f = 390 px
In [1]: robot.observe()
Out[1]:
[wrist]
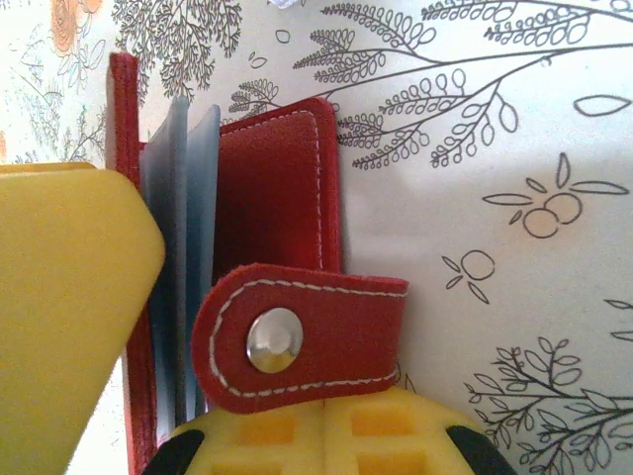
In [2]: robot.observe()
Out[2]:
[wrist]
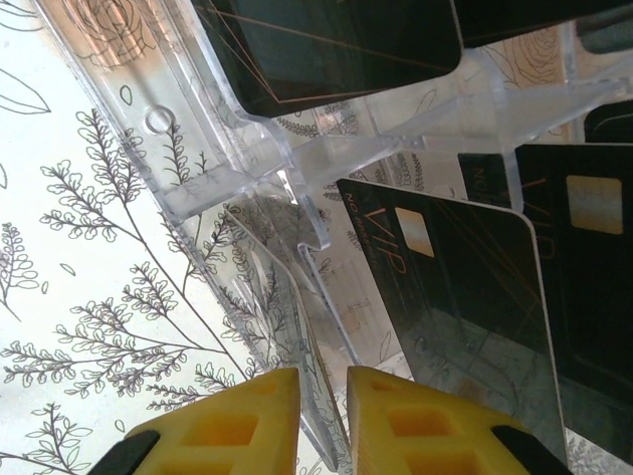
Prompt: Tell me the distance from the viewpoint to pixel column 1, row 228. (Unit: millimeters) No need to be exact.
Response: 101 mm

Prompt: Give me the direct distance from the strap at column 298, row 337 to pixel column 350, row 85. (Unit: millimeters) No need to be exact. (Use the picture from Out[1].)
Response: 55 mm

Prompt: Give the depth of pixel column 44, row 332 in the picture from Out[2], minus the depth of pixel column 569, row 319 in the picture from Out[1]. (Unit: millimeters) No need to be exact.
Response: 52 mm

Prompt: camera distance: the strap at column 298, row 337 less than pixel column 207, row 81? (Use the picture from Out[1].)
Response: yes

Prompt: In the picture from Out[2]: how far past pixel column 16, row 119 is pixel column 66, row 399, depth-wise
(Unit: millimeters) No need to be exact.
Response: 27 mm

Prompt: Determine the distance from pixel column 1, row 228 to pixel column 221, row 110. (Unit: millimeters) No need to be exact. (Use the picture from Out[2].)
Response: 65 mm

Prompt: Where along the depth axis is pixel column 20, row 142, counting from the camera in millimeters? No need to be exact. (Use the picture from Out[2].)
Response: 96 mm

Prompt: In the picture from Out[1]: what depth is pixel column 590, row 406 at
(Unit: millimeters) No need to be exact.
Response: 60 mm

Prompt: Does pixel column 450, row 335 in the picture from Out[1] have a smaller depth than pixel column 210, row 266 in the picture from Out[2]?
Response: yes

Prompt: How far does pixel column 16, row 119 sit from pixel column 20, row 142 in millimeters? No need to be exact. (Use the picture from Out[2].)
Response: 6 mm

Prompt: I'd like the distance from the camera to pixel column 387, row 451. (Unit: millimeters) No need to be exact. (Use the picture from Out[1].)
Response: 58 mm

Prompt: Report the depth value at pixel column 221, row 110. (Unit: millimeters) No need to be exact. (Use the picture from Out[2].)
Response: 109 mm

